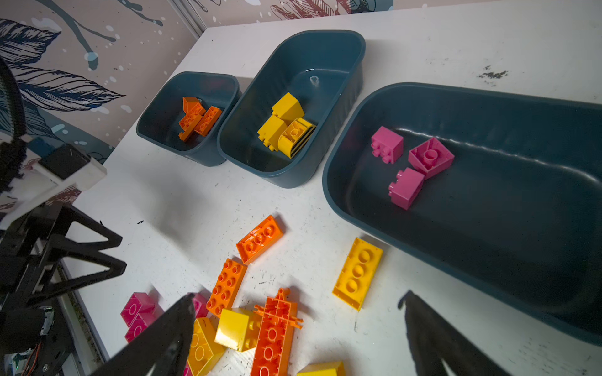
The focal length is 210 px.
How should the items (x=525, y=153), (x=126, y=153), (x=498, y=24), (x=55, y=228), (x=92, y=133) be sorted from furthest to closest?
(x=92, y=133)
(x=126, y=153)
(x=498, y=24)
(x=55, y=228)
(x=525, y=153)

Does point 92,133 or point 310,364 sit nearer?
point 310,364

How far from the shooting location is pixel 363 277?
226 mm

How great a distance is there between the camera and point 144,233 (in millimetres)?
399

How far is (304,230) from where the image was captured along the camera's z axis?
283mm

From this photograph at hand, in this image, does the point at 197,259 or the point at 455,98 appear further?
the point at 197,259

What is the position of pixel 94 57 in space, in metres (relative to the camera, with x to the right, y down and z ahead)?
(-0.546, -0.316, 0.561)

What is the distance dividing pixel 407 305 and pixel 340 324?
0.162 m

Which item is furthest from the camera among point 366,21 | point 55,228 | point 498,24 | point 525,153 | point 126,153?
point 126,153

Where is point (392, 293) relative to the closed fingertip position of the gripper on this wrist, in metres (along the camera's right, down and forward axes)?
(0.096, 0.056, 0.125)

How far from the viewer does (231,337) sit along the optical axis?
0.755ft

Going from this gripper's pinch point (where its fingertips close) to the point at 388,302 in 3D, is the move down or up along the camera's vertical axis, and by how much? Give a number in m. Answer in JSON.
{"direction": "down", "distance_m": 0.064}

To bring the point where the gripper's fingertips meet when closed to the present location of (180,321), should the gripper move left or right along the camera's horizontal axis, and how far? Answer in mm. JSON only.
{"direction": "left", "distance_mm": 46}

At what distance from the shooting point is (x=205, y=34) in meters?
0.681

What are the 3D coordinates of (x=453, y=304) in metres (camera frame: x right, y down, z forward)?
(0.144, 0.106, 0.198)

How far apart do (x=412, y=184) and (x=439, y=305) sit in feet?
0.363

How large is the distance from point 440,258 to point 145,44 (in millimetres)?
874

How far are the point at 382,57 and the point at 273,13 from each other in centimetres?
35.2

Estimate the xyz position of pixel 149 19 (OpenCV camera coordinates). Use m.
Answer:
(-0.448, -0.457, 0.625)

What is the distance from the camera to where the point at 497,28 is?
0.298 meters

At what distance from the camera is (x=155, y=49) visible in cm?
65.7

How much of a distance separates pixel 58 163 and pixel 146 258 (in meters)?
0.206

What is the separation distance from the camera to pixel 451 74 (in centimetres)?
29.6

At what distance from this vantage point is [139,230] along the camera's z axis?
1.341ft

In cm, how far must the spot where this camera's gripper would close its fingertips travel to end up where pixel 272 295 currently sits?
19.0

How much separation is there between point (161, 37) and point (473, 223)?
2.915 feet
